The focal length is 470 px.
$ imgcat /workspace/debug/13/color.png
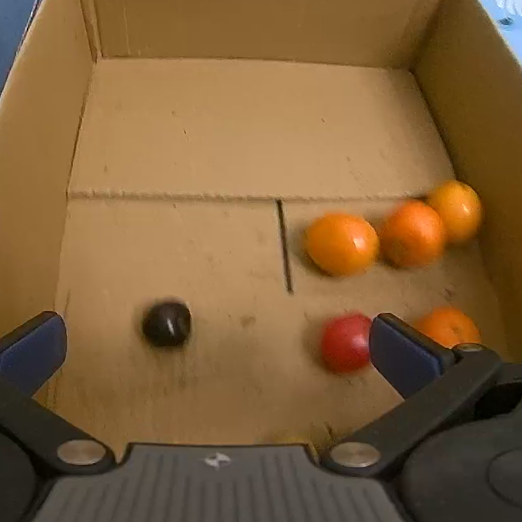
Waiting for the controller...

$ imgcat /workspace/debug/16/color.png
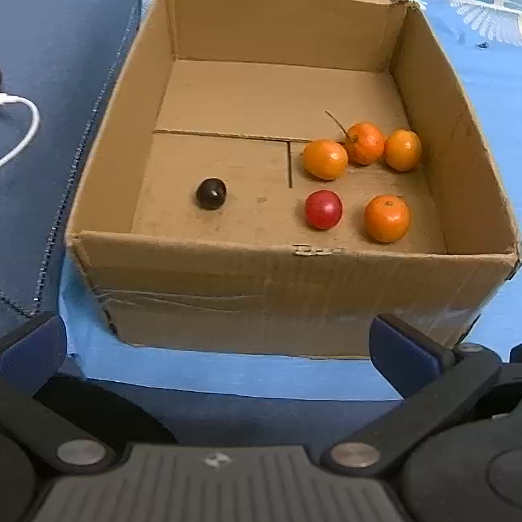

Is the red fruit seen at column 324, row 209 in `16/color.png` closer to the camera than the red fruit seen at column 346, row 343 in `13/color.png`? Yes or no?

no

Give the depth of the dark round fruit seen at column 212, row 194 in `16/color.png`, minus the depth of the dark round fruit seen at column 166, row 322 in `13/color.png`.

16.2 centimetres

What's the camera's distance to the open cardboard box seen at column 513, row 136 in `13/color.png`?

23.8 centimetres

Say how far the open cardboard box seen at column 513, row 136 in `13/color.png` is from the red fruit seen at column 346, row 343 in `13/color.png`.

15.9 centimetres

